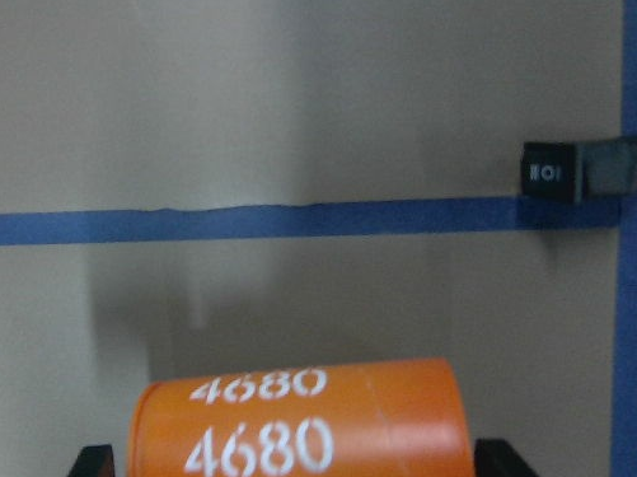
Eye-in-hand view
Question: how much do we shift the wrist sideways to center the fingers on the plain orange cylinder
Answer: For the plain orange cylinder: 0.5 centimetres right.

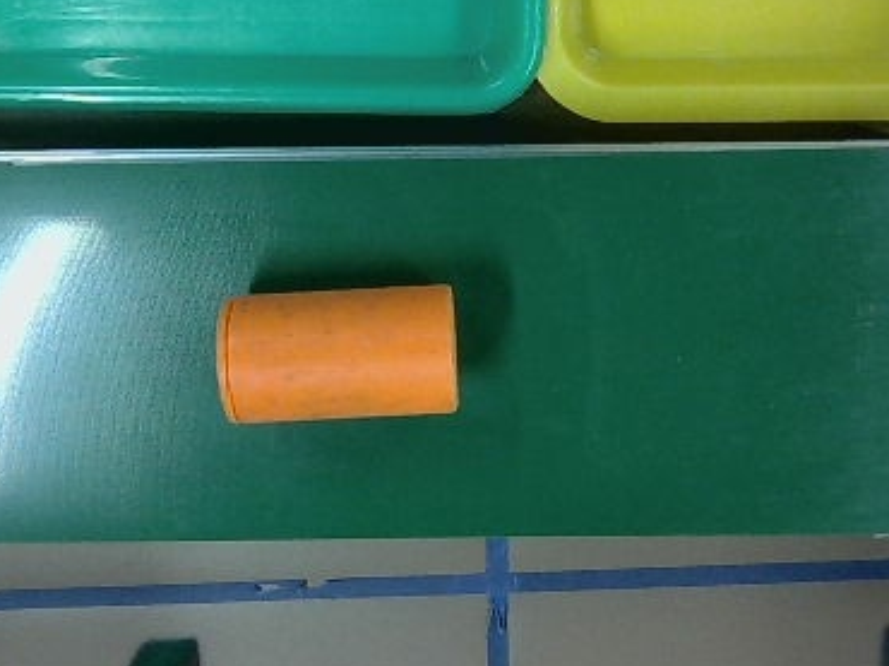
Question: how much do we shift the wrist sideways to center the fingers on the plain orange cylinder near <320, 354>
Answer: For the plain orange cylinder near <320, 354>: 5.8 centimetres left.

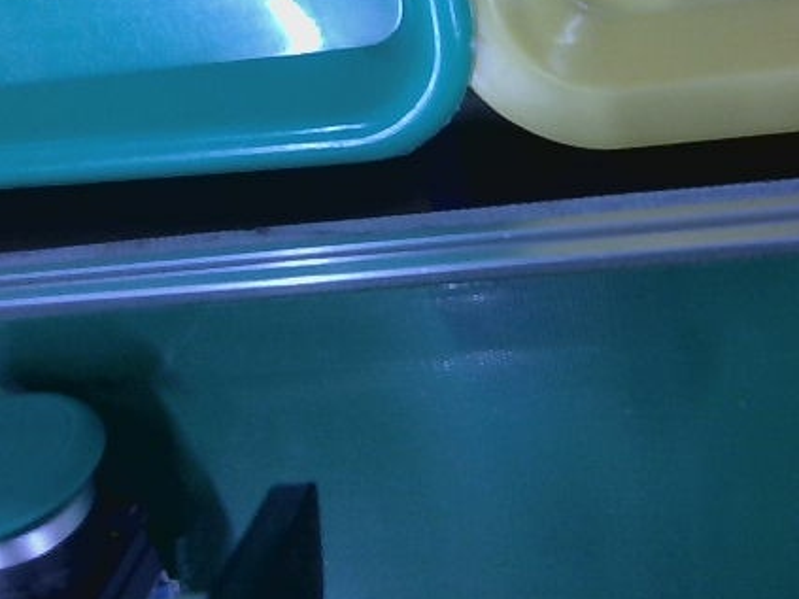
Question: how much do we shift the wrist sideways to center the fingers on the green-capped button
Answer: For the green-capped button: 12.6 centimetres left.

